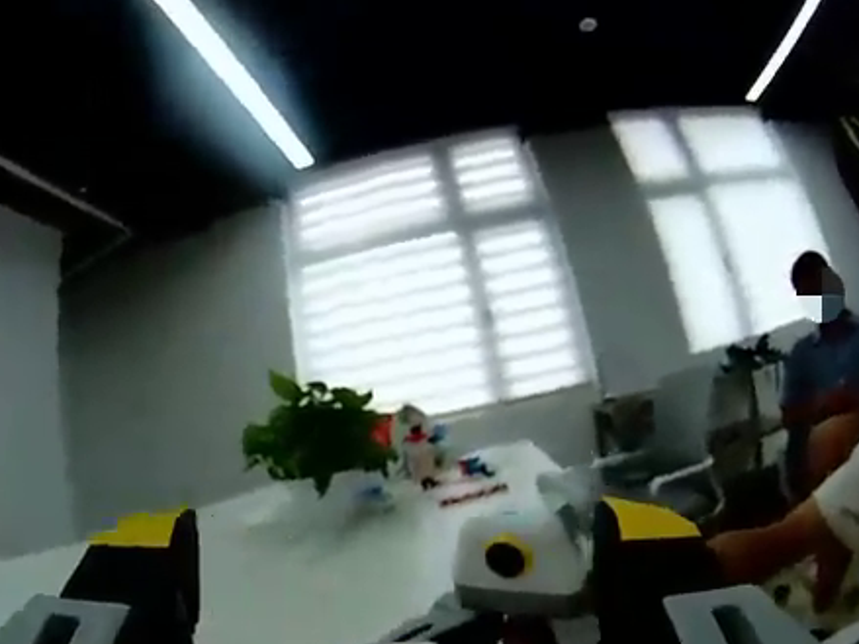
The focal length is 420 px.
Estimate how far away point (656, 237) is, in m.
2.157
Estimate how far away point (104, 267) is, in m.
3.004
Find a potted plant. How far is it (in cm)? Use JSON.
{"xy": [317, 435], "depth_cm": 89.4}
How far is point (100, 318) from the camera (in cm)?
289.7
